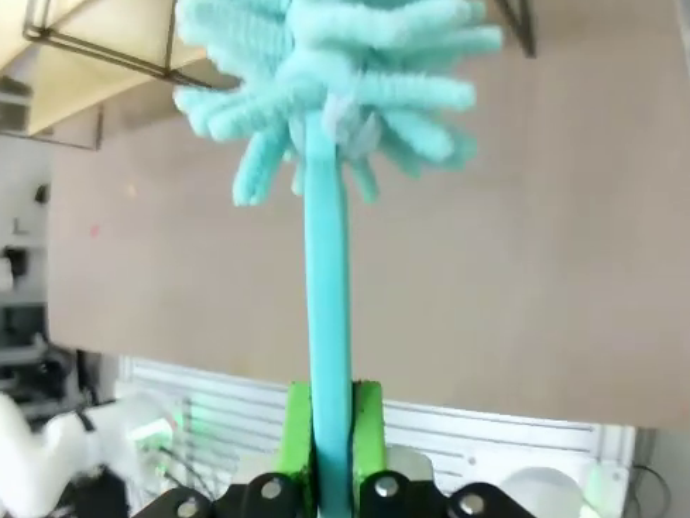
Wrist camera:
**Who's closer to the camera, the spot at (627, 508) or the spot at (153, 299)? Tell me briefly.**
The spot at (153, 299), it seems.

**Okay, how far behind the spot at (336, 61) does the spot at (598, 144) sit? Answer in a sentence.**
I'd say 380 millimeters.

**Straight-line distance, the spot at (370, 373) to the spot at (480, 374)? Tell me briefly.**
Looks like 139 millimeters.

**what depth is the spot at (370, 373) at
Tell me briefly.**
About 612 millimeters from the camera.

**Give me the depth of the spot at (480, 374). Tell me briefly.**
543 millimeters.

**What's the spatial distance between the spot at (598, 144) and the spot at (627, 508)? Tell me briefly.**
~1190 millimeters

